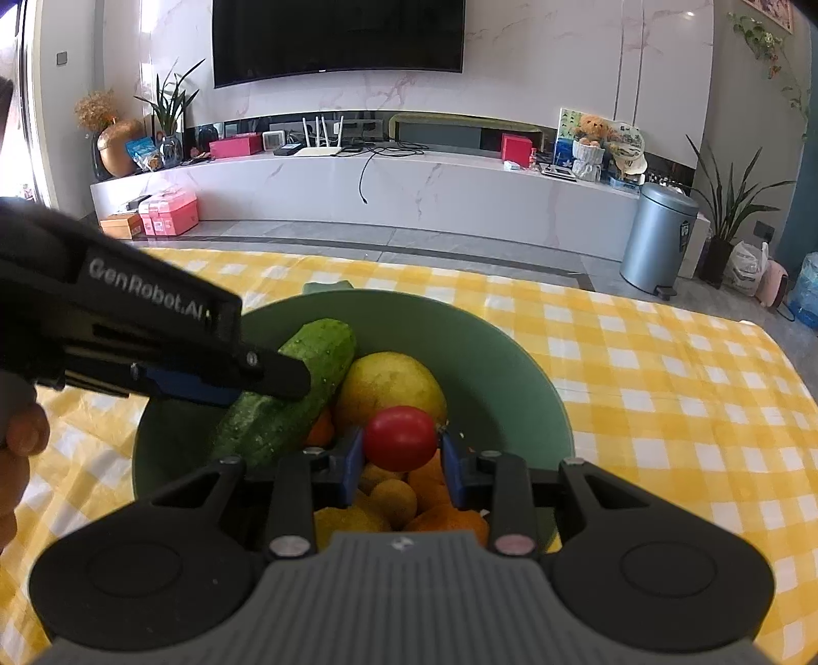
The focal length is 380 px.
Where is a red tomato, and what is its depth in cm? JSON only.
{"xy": [400, 437], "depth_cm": 13.5}
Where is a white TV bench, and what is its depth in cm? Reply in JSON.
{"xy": [409, 189], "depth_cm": 149.3}
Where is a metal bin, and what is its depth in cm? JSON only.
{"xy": [657, 238], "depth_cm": 116.0}
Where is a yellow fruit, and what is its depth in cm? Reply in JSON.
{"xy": [389, 383], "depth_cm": 20.6}
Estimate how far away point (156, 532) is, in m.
0.052
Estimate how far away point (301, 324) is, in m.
0.232
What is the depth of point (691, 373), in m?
0.303
